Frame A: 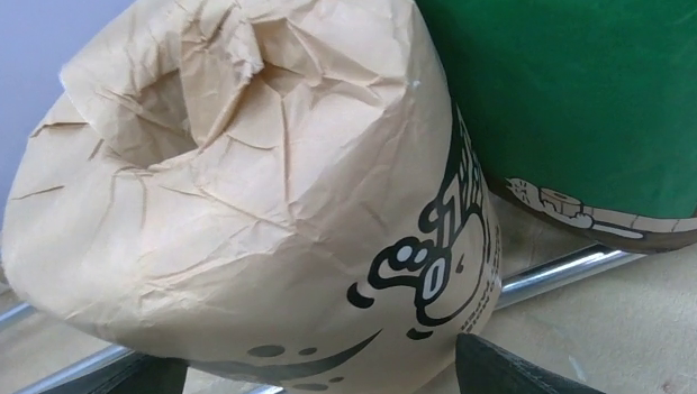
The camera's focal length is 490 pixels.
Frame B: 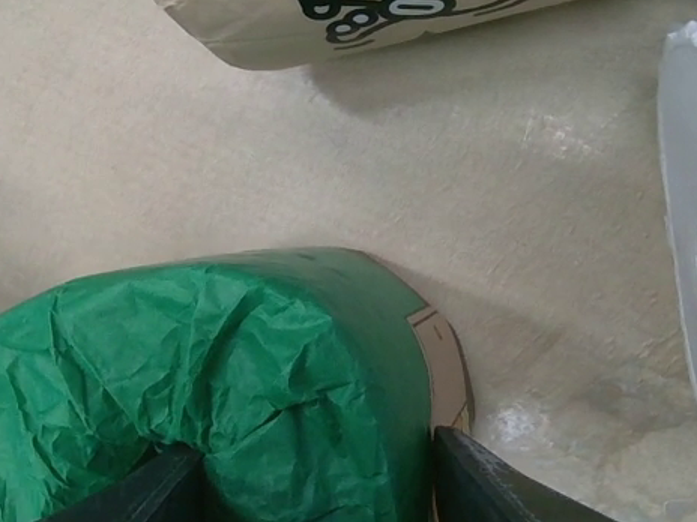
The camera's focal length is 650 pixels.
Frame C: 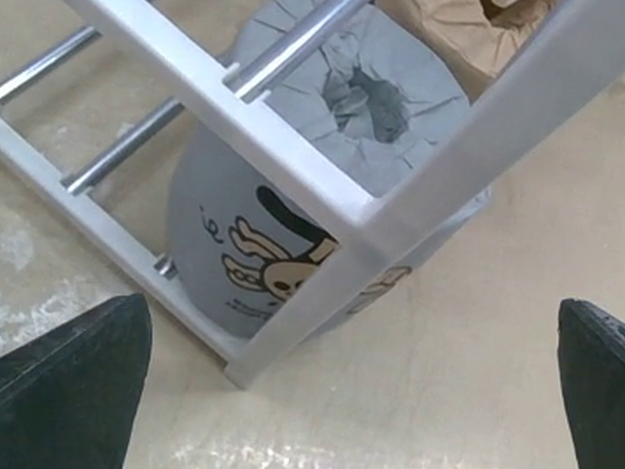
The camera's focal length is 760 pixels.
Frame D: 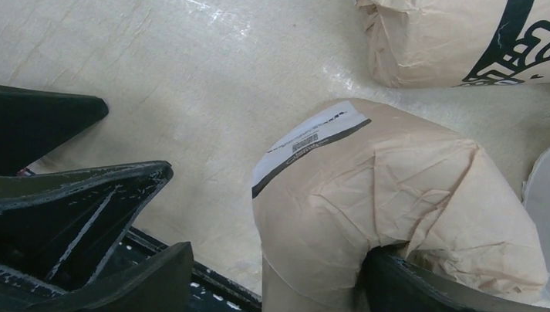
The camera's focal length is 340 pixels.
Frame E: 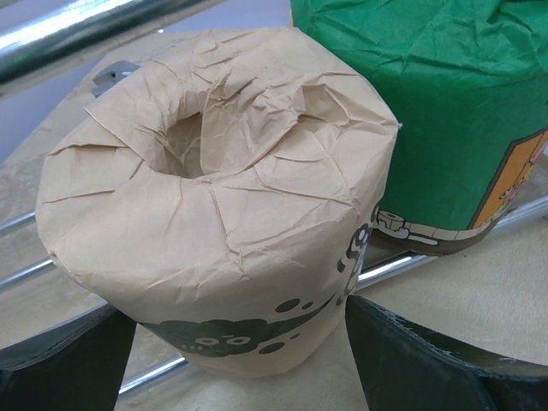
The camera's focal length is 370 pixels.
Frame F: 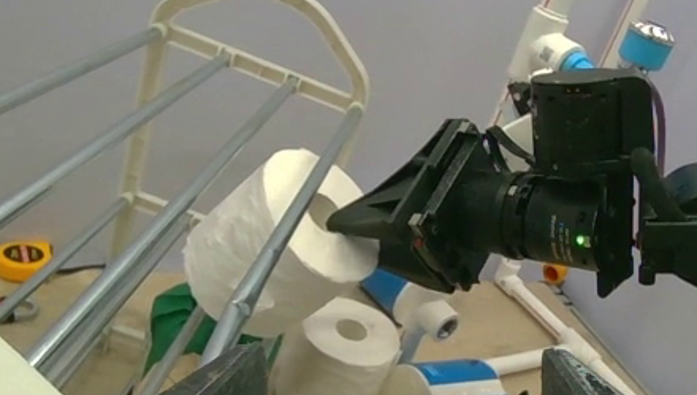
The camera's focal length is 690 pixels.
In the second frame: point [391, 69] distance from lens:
8.3 inches
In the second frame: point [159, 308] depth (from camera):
4.7 inches
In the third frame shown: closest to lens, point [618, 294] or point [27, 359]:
Point [27, 359]
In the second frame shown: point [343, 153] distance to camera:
8.7 inches
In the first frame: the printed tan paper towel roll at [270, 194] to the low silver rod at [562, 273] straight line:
5.0 inches
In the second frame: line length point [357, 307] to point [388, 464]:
1.5 inches
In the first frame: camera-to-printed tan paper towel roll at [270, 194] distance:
3.2 inches
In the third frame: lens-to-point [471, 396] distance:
16.3 inches
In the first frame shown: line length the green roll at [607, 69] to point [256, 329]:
3.2 inches
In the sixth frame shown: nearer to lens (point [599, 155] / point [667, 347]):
Point [599, 155]
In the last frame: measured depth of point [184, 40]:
23.2 inches
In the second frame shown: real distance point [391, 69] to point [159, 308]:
5.0 inches
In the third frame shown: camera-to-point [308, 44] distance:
9.0 inches
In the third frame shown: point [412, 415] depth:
15.8 inches
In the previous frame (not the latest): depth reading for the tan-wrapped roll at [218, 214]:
3.6 inches
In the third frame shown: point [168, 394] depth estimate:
14.6 inches
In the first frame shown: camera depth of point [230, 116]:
3.6 inches
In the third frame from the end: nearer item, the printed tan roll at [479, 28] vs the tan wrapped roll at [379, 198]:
The tan wrapped roll
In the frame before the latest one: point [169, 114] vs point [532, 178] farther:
Point [532, 178]
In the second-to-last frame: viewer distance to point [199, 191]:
3.7 inches
